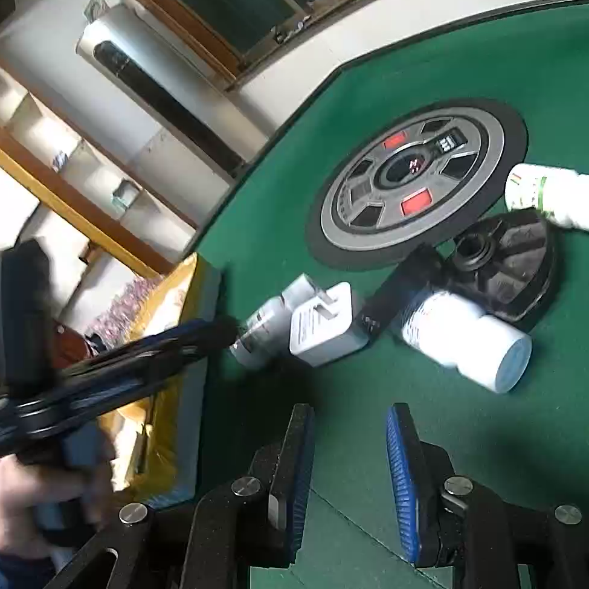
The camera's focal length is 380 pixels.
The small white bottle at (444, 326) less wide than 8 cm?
yes
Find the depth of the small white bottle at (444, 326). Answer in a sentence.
The small white bottle at (444, 326) appears at a camera distance of 17.5 cm.
